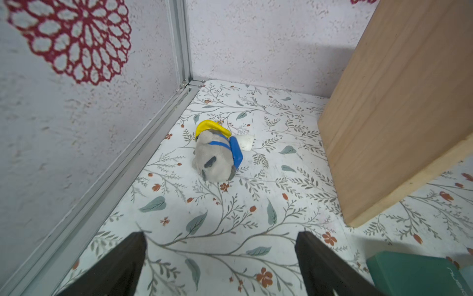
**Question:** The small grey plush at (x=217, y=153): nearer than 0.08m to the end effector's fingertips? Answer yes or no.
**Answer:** No.

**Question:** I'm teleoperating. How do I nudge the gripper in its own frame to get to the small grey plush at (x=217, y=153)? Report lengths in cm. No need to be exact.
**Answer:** 1cm left, 2cm down, 14cm forward.

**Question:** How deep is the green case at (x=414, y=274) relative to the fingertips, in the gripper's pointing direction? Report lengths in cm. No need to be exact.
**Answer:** Approx. 3cm.

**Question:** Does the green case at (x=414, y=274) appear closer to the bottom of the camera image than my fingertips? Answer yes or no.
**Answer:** Yes.

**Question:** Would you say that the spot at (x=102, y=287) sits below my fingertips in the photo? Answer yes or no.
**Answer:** Yes.

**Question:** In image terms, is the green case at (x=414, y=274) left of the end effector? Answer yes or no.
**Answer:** No.

